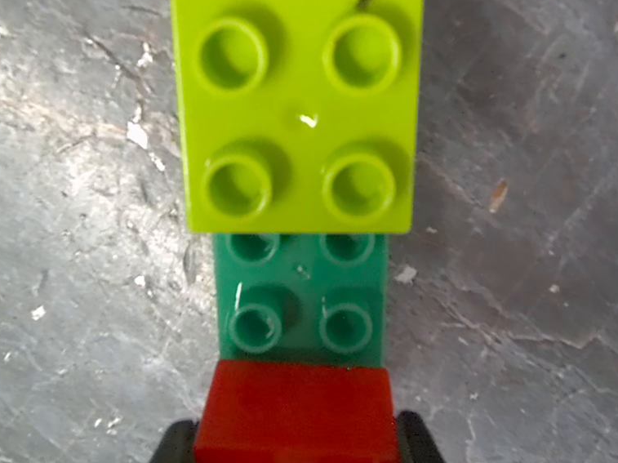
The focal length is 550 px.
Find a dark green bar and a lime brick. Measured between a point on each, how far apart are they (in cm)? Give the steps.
Dark green bar: at (302, 299), depth ≈ 9.4 cm
Lime brick: at (296, 103), depth ≈ 7.8 cm
Offset in the image plane ≈ 3.0 cm
Depth offset = 9.4 − 7.8 = 1.6 cm
Straight-line distance = √(offset in the image plane² + depth offset²) = √(3.0² + 1.6²) = 3.4 cm
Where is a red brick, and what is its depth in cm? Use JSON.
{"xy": [294, 416], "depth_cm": 8.6}
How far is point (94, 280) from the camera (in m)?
0.12
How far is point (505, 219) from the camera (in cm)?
11.6
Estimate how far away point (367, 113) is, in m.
0.08
